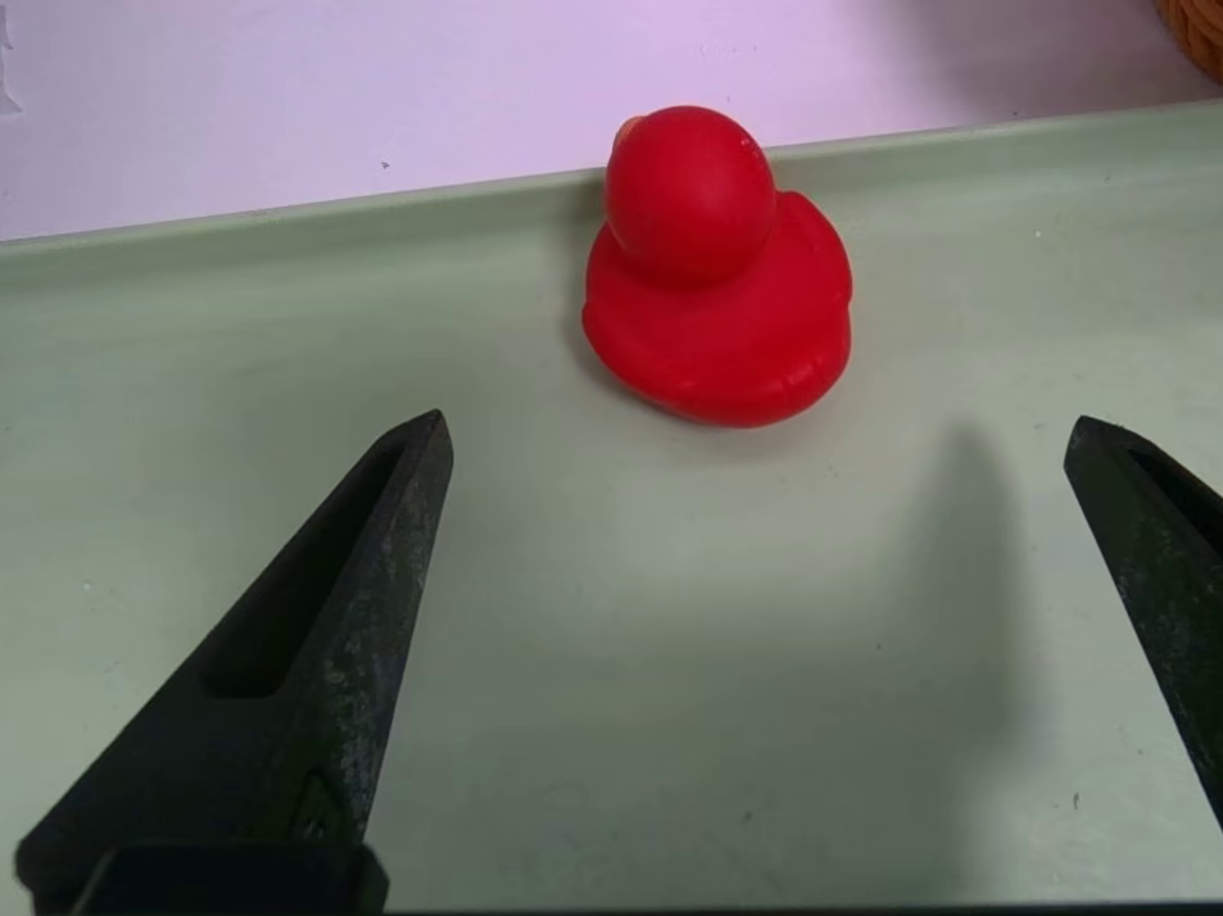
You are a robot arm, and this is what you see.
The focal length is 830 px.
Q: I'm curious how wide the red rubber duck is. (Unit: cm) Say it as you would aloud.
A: five centimetres
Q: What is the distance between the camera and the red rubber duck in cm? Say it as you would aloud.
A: thirteen centimetres
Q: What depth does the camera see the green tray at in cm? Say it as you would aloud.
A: sixteen centimetres
